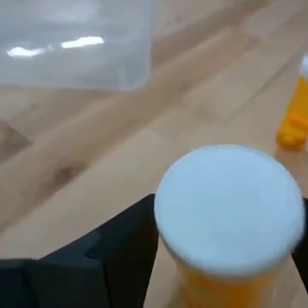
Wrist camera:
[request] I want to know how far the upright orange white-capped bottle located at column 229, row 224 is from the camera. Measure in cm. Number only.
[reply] 7.7
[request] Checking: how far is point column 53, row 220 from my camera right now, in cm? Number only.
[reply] 15.2
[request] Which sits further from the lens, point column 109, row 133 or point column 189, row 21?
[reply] point column 189, row 21
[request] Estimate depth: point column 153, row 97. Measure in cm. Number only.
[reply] 22.5
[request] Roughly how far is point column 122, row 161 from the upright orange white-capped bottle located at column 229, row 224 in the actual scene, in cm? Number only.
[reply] 11.2
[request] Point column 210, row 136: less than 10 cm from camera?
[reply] Nope
